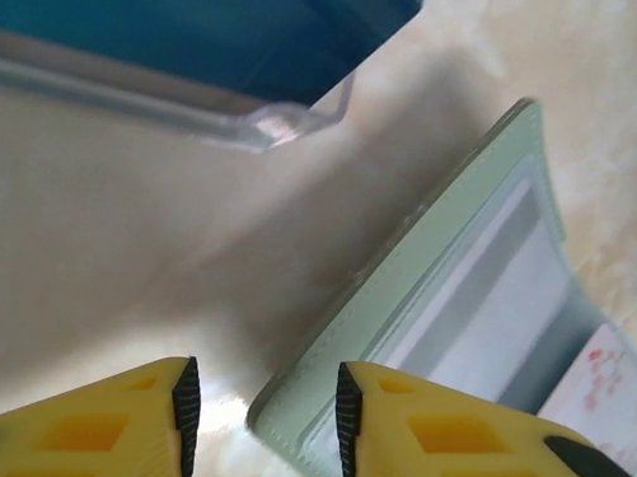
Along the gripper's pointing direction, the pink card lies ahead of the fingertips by 4.5 cm.
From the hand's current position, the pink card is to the right.
